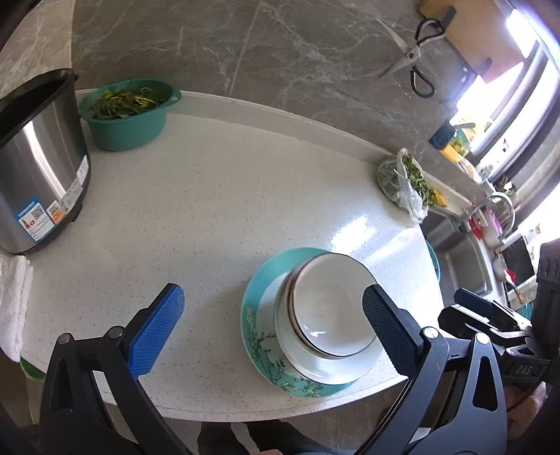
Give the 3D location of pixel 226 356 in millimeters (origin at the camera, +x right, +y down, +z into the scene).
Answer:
(-62, 157, 232)

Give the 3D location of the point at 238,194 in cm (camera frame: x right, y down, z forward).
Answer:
(-6.8, -6.6, 37.6)

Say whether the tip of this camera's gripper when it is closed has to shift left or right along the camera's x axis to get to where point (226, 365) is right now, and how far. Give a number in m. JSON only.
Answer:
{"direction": "left", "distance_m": 0.062}

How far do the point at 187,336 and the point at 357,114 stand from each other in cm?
64.4

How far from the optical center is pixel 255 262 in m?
0.318

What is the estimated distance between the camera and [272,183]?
0.420 meters

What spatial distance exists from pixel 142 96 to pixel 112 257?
34.7 centimetres

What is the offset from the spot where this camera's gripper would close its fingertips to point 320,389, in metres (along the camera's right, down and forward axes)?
(0.046, 0.131, 0.049)

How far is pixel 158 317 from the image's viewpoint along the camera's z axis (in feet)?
0.266

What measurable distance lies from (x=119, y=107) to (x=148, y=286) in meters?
0.343

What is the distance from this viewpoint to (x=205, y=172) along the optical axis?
1.232 feet

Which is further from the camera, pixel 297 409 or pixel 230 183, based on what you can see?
pixel 230 183

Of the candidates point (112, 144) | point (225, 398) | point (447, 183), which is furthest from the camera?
point (447, 183)

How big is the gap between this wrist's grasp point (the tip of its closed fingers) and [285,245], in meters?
0.222

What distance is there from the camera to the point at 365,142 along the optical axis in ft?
1.926

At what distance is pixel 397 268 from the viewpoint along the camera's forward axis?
1.385 ft

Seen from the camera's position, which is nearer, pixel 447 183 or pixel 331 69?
pixel 331 69

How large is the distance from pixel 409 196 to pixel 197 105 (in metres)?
0.607

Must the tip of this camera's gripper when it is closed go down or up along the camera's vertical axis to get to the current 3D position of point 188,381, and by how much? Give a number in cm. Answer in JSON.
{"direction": "down", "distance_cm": 14.5}

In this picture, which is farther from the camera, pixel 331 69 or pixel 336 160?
pixel 336 160

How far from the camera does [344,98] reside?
1.570 feet

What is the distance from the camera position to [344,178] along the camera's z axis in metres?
0.523

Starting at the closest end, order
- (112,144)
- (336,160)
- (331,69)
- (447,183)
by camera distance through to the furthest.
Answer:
(112,144) → (331,69) → (336,160) → (447,183)

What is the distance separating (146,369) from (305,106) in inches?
23.39

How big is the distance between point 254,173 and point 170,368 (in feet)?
1.213

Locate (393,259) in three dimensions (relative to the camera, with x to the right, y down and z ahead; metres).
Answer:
(0.266, 0.063, 0.432)

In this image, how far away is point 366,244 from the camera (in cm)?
42.3
